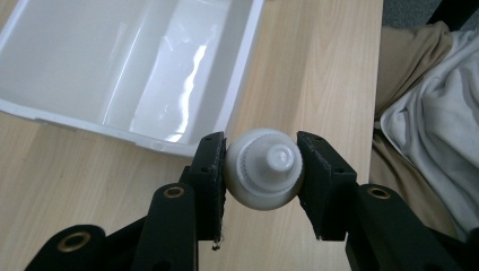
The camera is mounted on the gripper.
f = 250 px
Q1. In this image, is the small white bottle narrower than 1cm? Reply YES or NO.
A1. NO

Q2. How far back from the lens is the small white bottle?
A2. roughly 8.1cm

